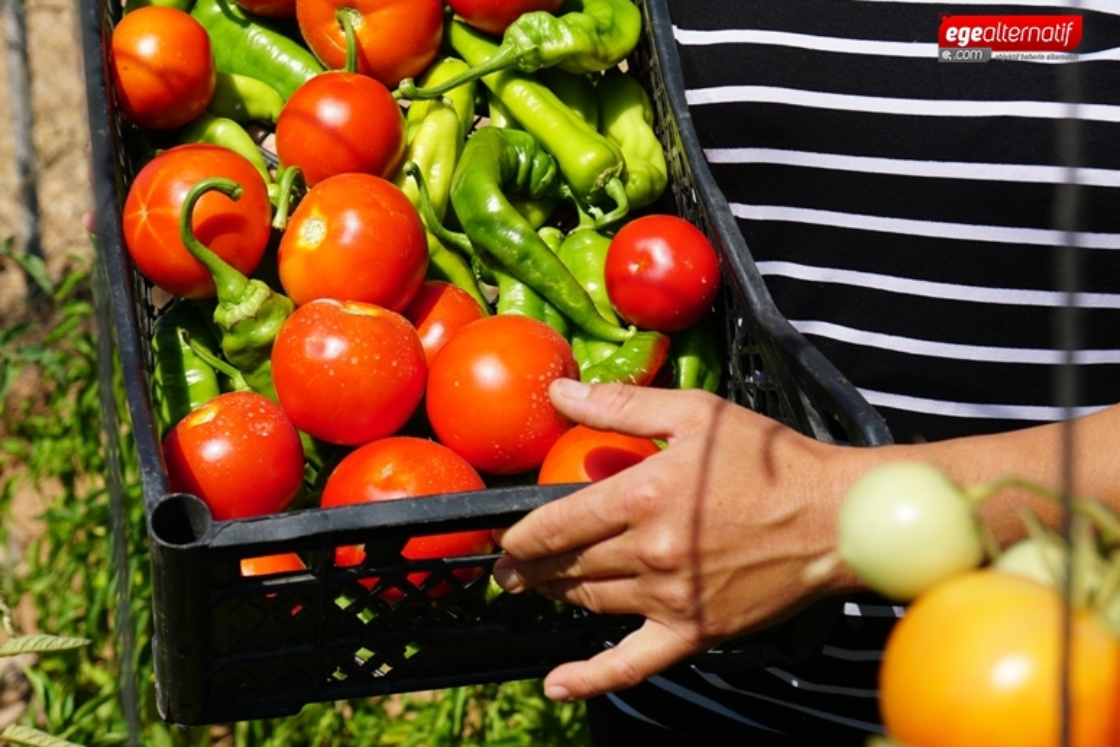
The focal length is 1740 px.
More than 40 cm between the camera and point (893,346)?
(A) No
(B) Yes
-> (B)
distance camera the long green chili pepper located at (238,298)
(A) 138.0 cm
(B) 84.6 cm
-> (B)
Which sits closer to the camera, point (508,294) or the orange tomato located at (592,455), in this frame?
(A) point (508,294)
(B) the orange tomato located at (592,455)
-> (B)
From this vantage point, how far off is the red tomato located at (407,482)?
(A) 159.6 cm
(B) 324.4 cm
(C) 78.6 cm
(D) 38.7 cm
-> (C)
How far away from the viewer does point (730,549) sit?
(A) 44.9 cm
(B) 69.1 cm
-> (B)
